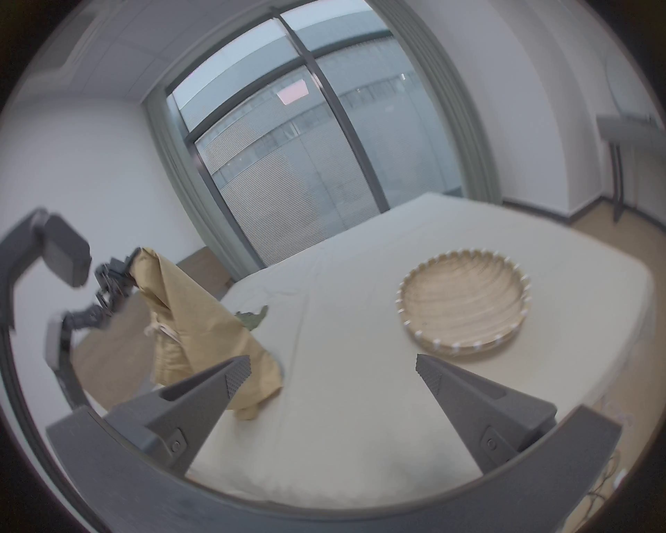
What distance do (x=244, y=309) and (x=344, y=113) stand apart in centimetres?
168.4

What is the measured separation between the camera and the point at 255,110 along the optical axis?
1.29 metres

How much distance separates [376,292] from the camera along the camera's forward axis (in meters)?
0.56

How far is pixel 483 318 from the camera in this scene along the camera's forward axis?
0.29 m

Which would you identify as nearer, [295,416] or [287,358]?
[295,416]

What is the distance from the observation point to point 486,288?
0.33 metres

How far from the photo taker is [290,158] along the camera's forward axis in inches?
58.67

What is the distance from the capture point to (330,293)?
0.69 m

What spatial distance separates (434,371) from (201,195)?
6.582 feet

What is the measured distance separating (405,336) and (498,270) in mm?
261

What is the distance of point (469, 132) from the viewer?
106.1cm

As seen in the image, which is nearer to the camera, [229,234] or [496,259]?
[496,259]

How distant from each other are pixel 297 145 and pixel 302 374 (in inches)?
68.42

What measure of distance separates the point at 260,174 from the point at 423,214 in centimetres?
149.3

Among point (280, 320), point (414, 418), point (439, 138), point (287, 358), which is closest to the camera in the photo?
point (414, 418)

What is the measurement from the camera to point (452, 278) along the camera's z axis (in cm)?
40.3

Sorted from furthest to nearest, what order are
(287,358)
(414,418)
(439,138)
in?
1. (439,138)
2. (287,358)
3. (414,418)

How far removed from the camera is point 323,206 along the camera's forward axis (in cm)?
166.4

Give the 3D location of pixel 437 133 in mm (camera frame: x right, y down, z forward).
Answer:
(935, -1196, 1237)

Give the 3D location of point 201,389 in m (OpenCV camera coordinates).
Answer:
(-0.051, 0.048, 0.052)

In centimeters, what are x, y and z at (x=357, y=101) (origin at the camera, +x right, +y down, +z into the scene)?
(21.3, -141.8, 120.2)

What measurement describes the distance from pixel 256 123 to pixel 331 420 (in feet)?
6.88
